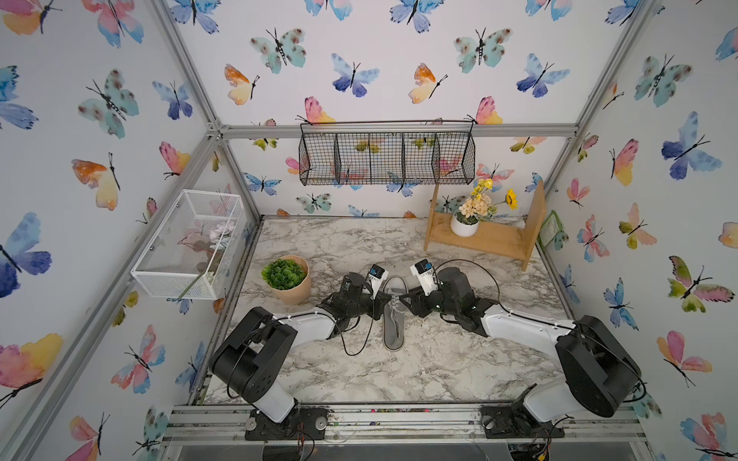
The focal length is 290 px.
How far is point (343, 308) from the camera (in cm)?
72.7
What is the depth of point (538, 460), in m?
0.716
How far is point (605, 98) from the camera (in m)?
0.855
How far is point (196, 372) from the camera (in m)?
0.881
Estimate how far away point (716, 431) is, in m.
0.574
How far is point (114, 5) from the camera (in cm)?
62.1
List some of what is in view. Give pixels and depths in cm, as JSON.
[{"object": "grey canvas sneaker", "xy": [393, 320], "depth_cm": 89.2}, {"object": "wooden shelf rack", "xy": [517, 239], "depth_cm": 106.5}, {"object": "aluminium front rail", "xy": [182, 425], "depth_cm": 76.3}, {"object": "green plant in terracotta pot", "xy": [289, 276], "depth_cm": 90.5}, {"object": "flowers in white pot", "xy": [479, 207], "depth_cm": 92.4}]
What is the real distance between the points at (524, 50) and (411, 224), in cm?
66.7
